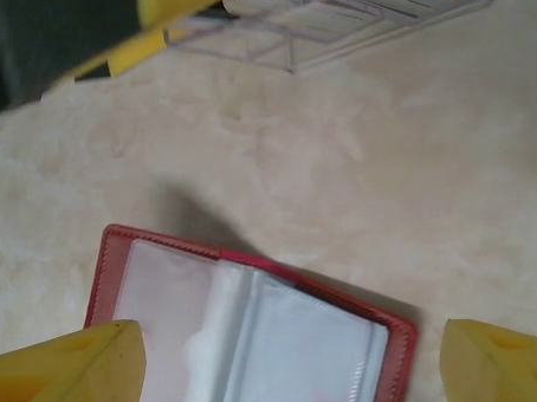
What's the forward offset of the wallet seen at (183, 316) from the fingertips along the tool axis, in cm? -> Approximately 10.5cm.
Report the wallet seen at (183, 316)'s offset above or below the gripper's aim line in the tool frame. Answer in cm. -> 9.3cm down.
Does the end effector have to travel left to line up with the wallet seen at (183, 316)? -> Yes.
